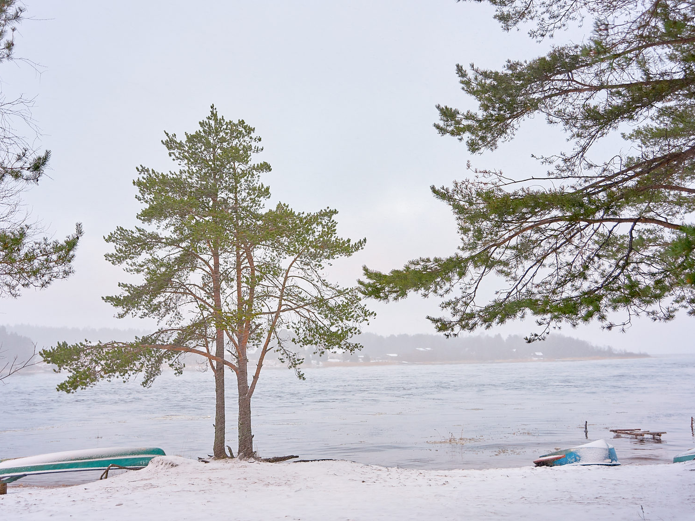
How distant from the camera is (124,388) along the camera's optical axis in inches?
2833

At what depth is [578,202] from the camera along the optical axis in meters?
5.99

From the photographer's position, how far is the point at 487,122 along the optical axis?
756 cm

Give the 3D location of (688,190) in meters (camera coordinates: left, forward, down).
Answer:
(-4.31, 6.28, -0.89)

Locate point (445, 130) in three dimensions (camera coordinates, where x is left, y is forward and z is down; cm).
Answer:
(-161, 811, -215)

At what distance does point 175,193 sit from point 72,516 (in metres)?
8.62

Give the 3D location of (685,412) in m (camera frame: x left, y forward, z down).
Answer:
(-20.46, 30.09, 9.20)

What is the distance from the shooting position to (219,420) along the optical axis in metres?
13.9

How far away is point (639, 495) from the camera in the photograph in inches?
311

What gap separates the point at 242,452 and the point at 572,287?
10.1 metres

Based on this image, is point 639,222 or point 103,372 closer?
point 639,222

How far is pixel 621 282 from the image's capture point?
632 centimetres

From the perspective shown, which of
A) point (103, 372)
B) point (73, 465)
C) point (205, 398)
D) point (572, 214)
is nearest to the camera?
point (572, 214)

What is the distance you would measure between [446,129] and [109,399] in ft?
182

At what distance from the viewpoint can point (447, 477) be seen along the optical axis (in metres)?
11.1

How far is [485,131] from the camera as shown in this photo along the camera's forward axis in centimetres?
771

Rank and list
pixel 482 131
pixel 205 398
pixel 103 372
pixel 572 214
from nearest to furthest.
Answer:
pixel 572 214, pixel 482 131, pixel 103 372, pixel 205 398

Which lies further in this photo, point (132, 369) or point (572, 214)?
point (132, 369)

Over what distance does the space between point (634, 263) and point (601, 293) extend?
0.64 m

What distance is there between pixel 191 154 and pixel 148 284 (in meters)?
3.85

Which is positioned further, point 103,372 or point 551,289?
point 103,372

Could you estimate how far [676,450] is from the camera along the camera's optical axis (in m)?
18.6

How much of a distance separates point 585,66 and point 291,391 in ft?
199
